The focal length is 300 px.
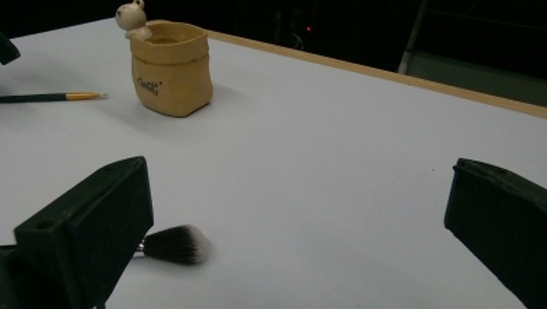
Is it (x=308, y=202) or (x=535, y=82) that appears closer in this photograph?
(x=308, y=202)

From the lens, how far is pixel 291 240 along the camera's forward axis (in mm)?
195

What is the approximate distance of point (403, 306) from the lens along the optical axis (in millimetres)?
161

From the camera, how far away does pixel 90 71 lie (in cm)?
40.4

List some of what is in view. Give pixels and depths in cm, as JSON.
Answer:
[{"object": "tan bag-shaped ceramic pot", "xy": [173, 71], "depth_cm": 28.4}]

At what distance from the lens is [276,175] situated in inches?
9.70

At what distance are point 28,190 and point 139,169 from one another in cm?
20.9

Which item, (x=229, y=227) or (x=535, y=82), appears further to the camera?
(x=535, y=82)

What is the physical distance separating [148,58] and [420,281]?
10.97 inches

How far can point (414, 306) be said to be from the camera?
0.161 m

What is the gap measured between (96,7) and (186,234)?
141.4 cm

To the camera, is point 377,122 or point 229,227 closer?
point 229,227

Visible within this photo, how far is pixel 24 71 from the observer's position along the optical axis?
0.393 metres

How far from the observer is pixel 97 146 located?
0.883 ft

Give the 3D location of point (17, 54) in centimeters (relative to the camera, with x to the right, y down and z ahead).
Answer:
(-28.2, -11.0, 32.7)

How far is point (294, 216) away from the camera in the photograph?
0.693 feet

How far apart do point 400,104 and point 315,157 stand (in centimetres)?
16.1

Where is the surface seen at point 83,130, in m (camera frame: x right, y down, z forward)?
(-0.184, -0.023, 0.288)
